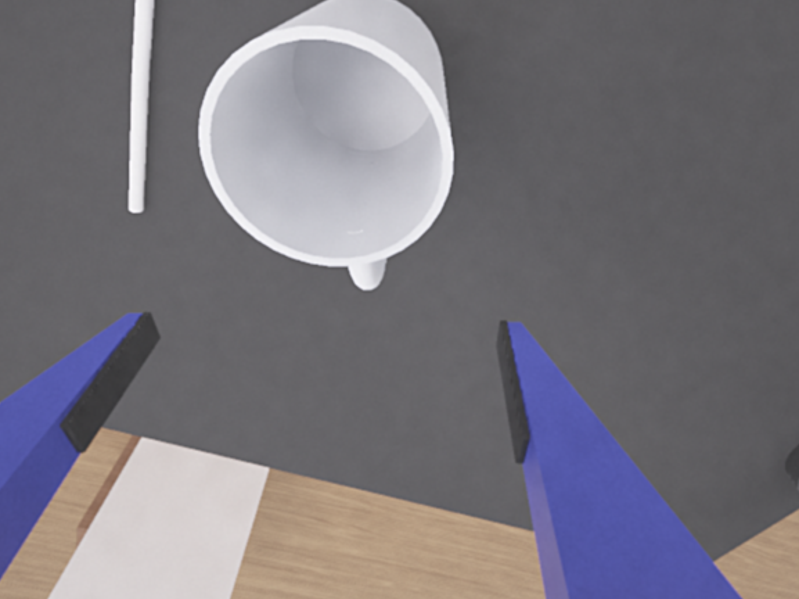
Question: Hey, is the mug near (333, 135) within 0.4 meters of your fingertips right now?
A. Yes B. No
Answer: A

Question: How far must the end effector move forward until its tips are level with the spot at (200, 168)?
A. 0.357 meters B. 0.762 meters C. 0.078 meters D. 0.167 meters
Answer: D

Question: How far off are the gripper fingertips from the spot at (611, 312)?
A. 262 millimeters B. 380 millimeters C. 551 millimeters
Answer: A

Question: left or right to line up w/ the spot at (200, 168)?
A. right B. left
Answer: B

